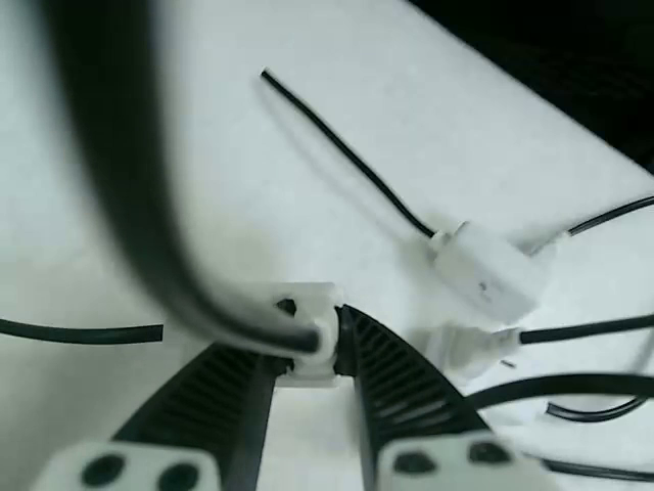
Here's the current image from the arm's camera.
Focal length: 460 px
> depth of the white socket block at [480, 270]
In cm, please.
21.4 centimetres
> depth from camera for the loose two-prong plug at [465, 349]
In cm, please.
18.3 centimetres
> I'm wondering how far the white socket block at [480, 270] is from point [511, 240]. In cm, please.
5.1 centimetres
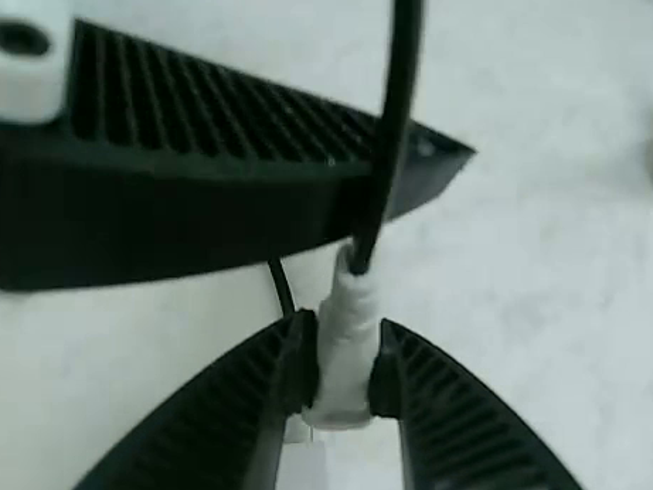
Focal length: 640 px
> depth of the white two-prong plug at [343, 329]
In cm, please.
11.7 centimetres
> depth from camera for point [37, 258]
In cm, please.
7.2 centimetres
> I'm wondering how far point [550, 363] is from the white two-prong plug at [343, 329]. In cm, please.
13.2 centimetres
